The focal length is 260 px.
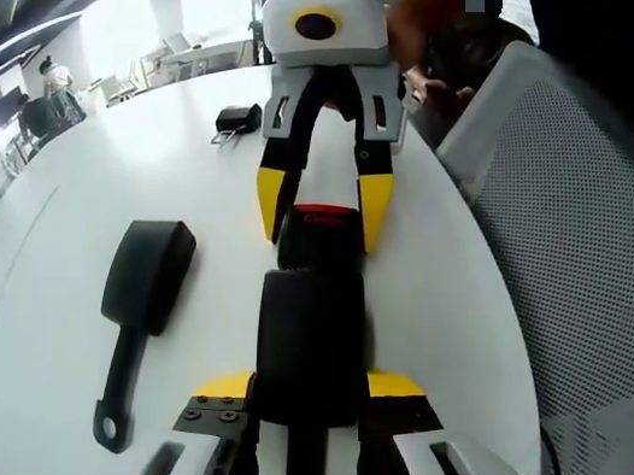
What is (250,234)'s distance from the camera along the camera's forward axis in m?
0.17

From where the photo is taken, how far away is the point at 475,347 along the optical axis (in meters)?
0.12

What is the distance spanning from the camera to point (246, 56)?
2016 millimetres

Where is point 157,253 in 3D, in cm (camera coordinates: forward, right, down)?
(12.9, -9.4, 0.9)

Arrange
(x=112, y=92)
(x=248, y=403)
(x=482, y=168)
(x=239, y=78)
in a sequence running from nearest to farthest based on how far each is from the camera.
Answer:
(x=248, y=403), (x=482, y=168), (x=239, y=78), (x=112, y=92)

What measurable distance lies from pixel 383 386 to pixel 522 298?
0.514 feet

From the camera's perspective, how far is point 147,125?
32.5cm

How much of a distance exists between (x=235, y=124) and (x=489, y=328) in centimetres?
31.1

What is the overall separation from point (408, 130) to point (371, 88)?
16.2cm

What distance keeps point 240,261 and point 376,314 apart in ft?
0.30

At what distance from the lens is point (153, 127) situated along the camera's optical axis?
315 millimetres

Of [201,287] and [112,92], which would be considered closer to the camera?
[201,287]

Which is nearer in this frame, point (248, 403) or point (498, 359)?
point (248, 403)

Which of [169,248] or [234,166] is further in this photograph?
[234,166]

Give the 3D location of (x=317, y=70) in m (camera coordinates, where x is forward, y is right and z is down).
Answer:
(0.155, 0.002, -0.120)

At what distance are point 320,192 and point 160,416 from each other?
19.2 centimetres

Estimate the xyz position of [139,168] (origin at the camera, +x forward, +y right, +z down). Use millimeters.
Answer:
(238, -205, -84)

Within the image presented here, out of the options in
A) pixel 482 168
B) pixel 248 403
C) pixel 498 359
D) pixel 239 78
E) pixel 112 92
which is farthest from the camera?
pixel 112 92

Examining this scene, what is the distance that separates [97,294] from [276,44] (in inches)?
8.63

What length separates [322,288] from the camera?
0.11 metres

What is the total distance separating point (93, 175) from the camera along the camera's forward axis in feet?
0.79

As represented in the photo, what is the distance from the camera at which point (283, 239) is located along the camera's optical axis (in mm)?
151

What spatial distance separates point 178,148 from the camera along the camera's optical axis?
258 millimetres
